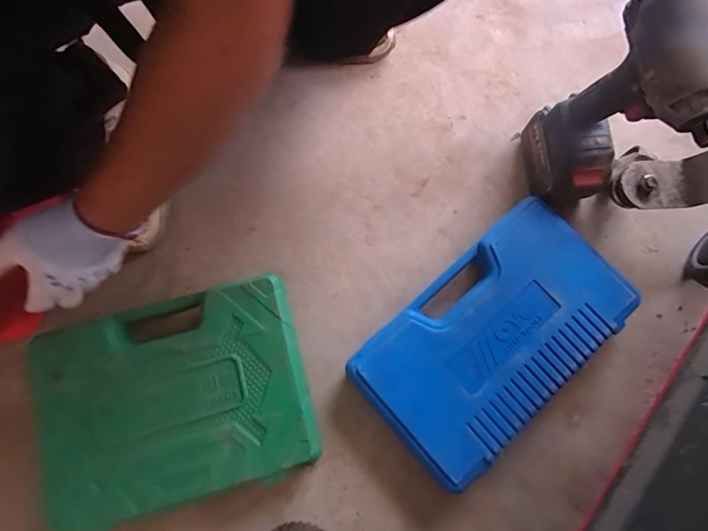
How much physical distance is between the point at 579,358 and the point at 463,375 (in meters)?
0.14

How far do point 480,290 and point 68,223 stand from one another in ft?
1.45

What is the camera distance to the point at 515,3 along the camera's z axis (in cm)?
62.7

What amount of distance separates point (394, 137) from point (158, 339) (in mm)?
405

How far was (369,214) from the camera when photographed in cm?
56.0

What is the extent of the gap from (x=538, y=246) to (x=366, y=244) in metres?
0.22

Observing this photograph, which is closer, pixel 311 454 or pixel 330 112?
pixel 311 454

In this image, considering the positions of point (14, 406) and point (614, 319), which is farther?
point (14, 406)

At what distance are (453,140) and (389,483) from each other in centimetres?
46.6

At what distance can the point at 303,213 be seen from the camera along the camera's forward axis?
55.6 centimetres

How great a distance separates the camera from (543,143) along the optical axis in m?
0.52

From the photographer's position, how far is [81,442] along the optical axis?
1.509 ft

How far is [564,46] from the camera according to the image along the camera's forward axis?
61.7cm

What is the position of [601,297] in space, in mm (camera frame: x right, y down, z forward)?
(304, 38, 488)

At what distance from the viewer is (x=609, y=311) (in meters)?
0.48

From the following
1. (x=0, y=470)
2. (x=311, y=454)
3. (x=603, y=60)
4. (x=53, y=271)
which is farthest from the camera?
(x=603, y=60)

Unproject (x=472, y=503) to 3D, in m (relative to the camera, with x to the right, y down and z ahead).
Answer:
(0.143, 0.284, 0.488)

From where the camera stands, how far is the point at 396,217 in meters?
0.56

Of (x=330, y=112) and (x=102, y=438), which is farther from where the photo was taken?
(x=330, y=112)

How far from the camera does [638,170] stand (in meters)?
0.48

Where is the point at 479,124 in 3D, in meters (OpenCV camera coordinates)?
(0.186, -0.209, 0.589)

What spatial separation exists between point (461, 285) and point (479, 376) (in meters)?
0.12

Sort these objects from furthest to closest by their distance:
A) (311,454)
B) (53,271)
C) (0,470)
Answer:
1. (0,470)
2. (311,454)
3. (53,271)
